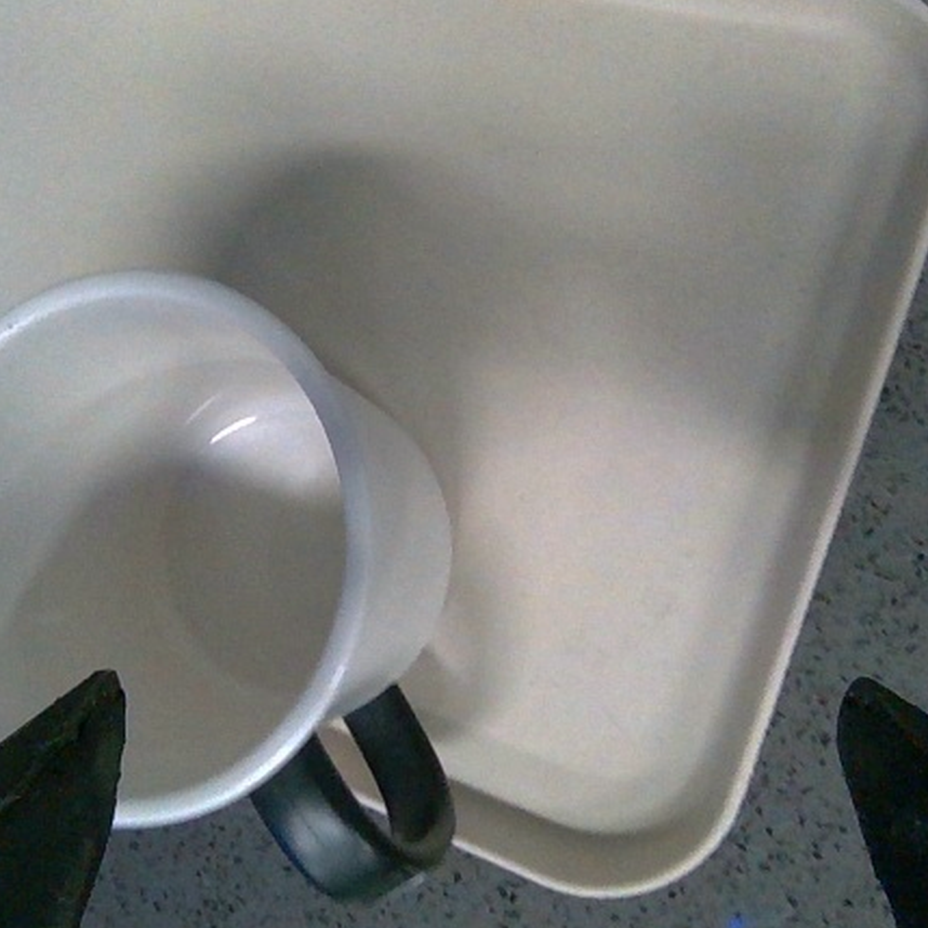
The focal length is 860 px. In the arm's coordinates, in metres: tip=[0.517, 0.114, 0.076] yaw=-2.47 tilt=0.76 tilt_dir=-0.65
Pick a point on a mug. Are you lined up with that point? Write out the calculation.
Mug: pixel (143, 492)
Where the gripper would land, going straight down: (550, 697)
Gap right in the image: about -0.100 m
Gap up in the image: about 0.050 m
Image right, in the arm's axes = (cos(yaw), sin(yaw)) = (cos(-2.47), sin(-2.47)) = (-0.783, -0.622)
Image up, in the arm's axes = (-sin(yaw), cos(yaw)) = (0.622, -0.783)
Move = gap right * image right + gap up * image up = -0.100 * (-0.783, -0.622) + 0.050 * (0.622, -0.783) = (0.109, 0.023) m
Goal = tip + move = (0.517, 0.114) + (0.109, 0.023) = (0.626, 0.137) m
Distance to move = sqrt(0.109^2 + 0.023^2) = 0.111 m
Lined up (within 0.02 m)? 0.111 >= 0.02, so no
